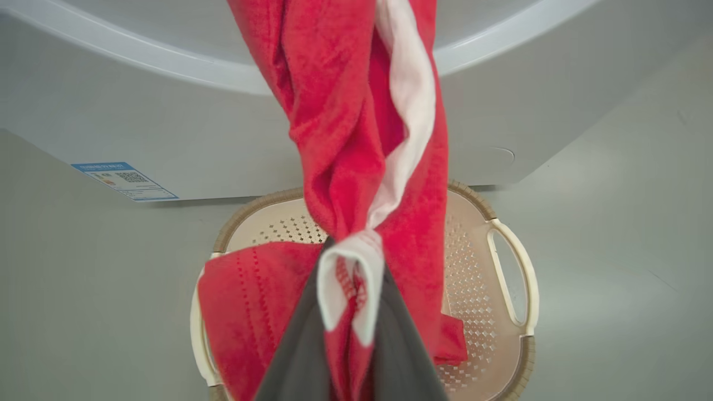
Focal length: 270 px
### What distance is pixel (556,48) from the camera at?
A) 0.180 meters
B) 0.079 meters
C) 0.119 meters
A

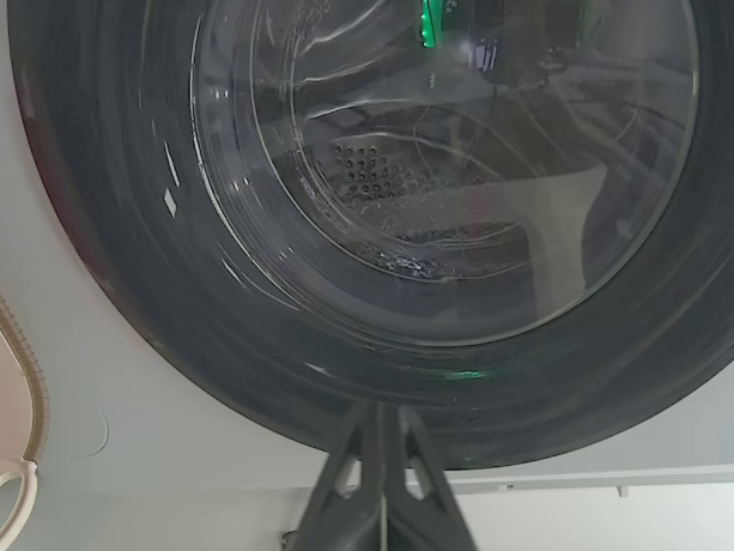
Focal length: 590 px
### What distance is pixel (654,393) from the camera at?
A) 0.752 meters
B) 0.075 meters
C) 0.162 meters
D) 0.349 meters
D

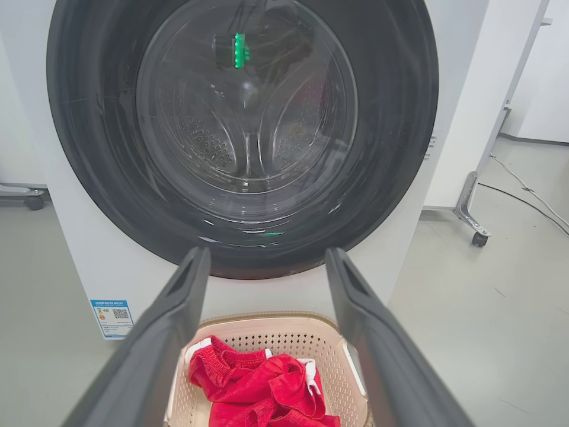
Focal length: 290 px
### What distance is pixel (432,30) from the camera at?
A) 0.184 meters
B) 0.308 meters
B

